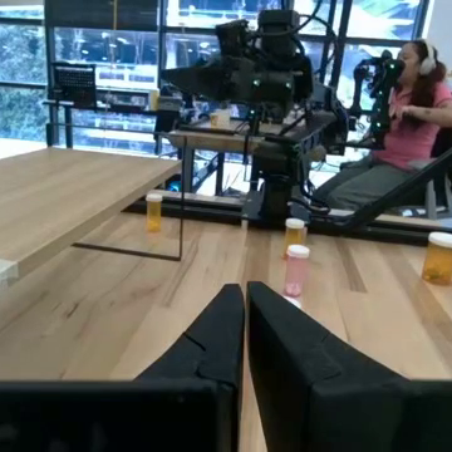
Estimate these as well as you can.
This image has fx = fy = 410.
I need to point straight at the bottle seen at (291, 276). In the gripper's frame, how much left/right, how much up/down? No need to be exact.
right by 99 mm, then down by 178 mm

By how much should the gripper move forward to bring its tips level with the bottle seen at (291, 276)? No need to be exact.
372 mm

